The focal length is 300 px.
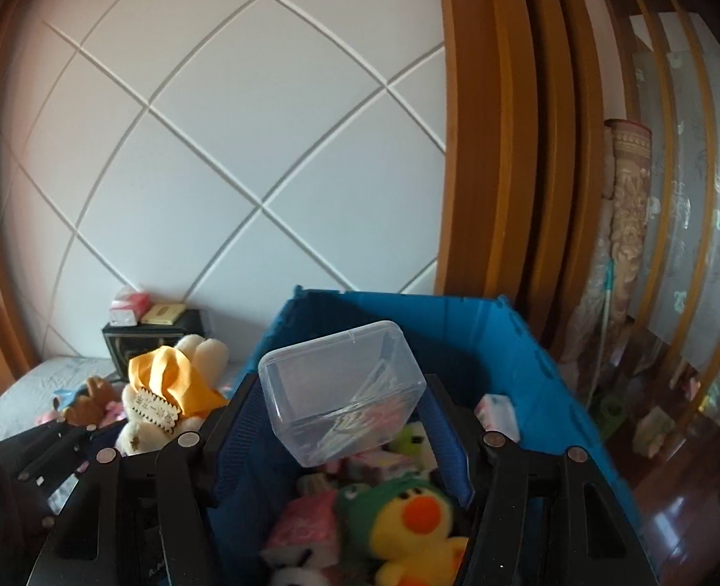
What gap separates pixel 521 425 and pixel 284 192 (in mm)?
655

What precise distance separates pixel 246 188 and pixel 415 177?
0.401m

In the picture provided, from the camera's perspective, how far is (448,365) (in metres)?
0.586

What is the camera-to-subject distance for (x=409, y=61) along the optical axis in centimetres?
56.7

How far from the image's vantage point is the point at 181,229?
64.1 cm

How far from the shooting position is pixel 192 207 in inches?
24.70

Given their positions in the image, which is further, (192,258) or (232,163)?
(192,258)

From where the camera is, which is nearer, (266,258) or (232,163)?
(232,163)

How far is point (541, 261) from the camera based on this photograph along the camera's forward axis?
26.28 inches

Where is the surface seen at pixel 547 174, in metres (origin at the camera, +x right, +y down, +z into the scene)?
(0.459, -0.286, 0.592)

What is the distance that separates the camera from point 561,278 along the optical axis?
73.5 centimetres

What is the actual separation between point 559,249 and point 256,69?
2.821 ft

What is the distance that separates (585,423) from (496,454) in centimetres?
28.4

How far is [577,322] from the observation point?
29.71 inches

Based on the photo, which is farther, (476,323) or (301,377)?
(476,323)

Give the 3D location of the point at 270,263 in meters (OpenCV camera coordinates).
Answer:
(-0.217, -0.072, 0.716)

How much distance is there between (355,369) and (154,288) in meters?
0.803

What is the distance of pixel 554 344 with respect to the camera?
31.25 inches

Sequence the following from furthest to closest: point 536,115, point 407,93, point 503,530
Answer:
point 407,93 > point 536,115 > point 503,530

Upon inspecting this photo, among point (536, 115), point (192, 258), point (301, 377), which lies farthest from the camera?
point (192, 258)

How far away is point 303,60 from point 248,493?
799mm

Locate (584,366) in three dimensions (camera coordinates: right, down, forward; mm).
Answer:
(833, 262, 865)

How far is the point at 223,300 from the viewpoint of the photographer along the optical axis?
729 mm
